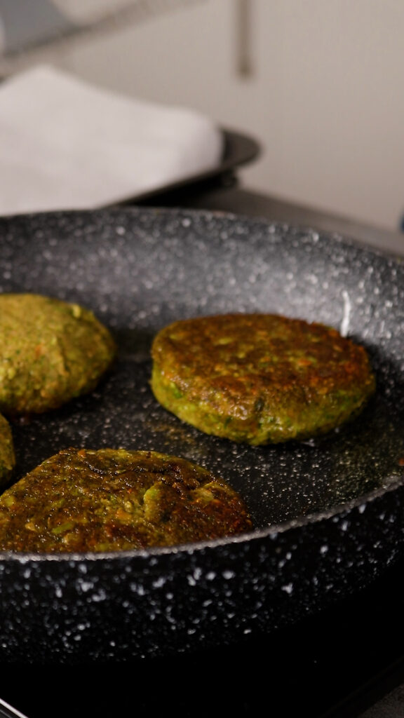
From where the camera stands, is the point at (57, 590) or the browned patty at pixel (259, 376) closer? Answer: point at (57, 590)
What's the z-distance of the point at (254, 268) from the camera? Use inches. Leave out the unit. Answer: 23.2
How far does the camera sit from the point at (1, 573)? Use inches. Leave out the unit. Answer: 14.6
